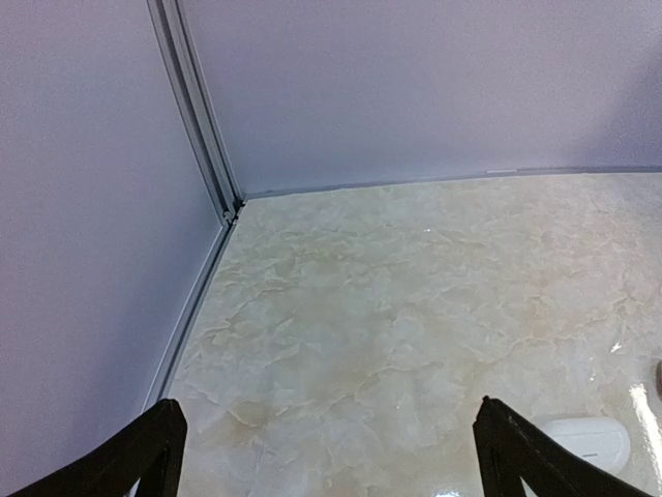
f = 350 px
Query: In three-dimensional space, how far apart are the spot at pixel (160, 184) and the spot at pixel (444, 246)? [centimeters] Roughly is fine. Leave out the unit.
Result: 30
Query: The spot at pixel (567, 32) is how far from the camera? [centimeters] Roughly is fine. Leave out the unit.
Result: 30
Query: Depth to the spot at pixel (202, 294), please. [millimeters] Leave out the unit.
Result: 332
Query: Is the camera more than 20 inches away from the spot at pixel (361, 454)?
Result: no
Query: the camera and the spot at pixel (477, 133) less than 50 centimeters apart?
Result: yes
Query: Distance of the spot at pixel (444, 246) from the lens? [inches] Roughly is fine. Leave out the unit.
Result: 13
